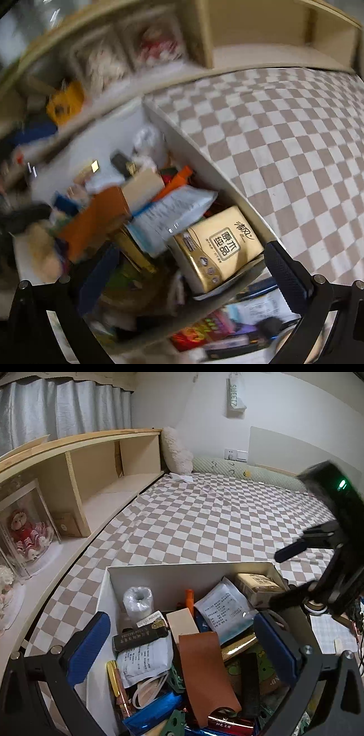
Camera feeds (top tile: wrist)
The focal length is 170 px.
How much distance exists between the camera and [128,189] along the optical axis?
21.7 centimetres

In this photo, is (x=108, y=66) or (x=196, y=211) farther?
(x=108, y=66)

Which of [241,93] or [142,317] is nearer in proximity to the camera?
[142,317]

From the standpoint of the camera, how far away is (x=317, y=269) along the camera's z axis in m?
0.183

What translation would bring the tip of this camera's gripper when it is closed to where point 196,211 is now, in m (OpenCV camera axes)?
(0.006, -0.016, 0.043)

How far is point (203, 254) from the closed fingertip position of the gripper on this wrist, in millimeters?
14

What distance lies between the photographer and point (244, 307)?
172 mm

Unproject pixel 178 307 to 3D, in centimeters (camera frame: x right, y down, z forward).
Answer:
(-0.6, 12.5, 14.1)

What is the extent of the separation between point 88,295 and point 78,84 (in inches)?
25.39

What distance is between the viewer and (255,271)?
4.70 inches

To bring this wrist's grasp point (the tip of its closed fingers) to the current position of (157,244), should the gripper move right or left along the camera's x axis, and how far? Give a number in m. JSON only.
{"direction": "left", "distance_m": 0.032}

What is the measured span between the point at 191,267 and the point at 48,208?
0.116m

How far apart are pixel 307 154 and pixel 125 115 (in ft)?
1.105

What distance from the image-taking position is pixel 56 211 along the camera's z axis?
0.221 metres

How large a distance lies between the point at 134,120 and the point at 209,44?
0.296 metres

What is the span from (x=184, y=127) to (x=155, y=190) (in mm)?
177

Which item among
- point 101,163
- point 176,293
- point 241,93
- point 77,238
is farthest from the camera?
point 241,93

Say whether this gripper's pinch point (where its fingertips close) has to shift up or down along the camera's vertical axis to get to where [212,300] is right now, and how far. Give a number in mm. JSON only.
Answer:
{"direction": "down", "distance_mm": 58}

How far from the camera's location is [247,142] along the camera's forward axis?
302mm

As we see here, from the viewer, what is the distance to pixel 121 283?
0.147m

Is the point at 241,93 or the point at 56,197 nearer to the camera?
the point at 56,197

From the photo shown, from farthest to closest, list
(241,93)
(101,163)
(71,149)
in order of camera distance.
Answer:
(241,93) → (101,163) → (71,149)

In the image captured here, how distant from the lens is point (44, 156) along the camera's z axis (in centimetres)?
45.1

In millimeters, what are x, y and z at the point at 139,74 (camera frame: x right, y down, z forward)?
(-132, -329, 444)

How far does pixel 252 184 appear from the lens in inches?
10.51

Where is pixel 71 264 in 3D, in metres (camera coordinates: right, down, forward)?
(-0.143, 0.101, 0.169)

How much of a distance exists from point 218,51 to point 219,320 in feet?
2.317
